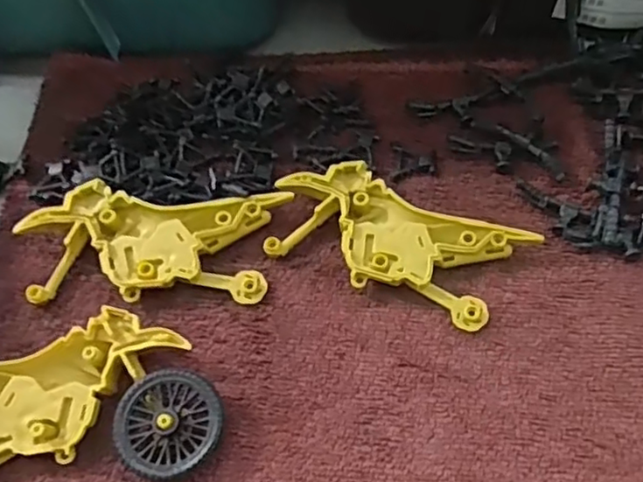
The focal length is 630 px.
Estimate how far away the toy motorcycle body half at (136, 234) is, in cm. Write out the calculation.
Opposite edges: (14, 224), (266, 224)
Actual size ≈ 10.3 cm
Apparent size = 266 - 14 = 252 px
Distance from the camera = focal length · actual size / apparent size = 630 · 10.3 / 252 = 25.8 cm
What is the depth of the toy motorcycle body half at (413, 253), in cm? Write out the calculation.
Opposite edges: (264, 250), (543, 237)
Actual size ≈ 11.5 cm
Apparent size = √((543 - 264)² + (250 - 237)²) = 279 px
Distance from the camera = focal length · actual size / apparent size = 630 · 11.5 / 279 = 26.0 cm
